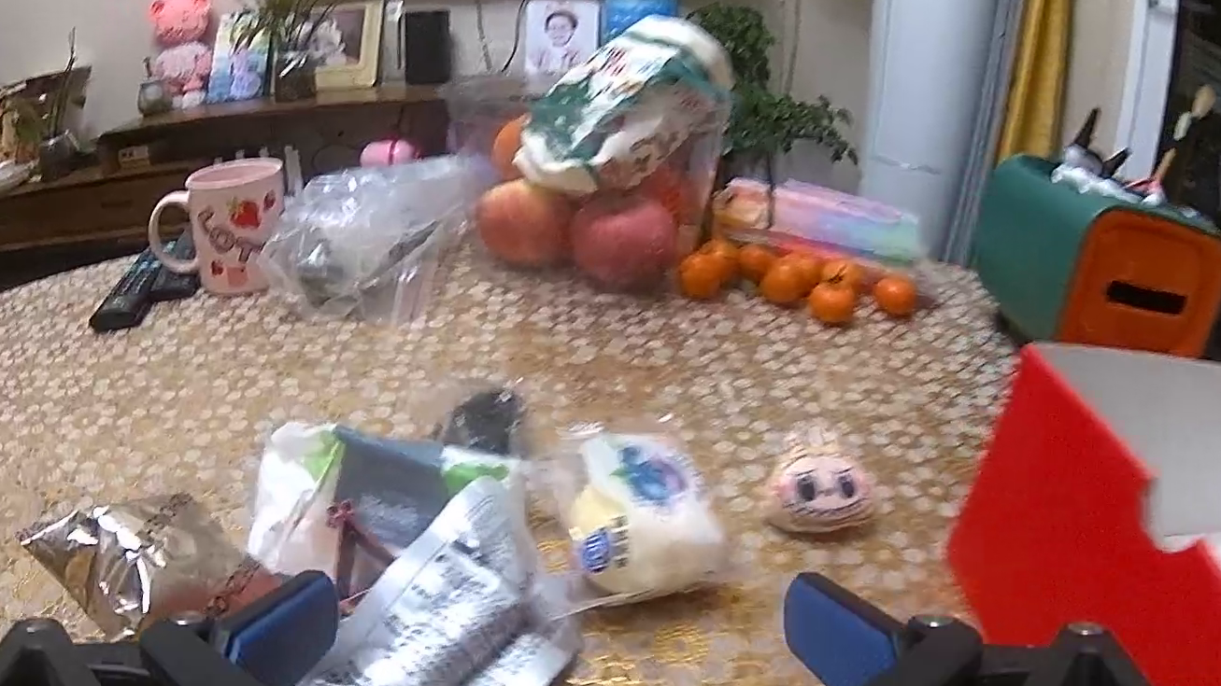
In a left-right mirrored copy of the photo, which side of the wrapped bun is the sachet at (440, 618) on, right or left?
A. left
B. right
B
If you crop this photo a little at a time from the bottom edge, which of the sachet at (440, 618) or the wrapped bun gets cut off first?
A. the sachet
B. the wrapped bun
A
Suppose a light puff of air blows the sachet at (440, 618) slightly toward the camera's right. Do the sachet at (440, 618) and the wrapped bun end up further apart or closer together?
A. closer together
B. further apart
A
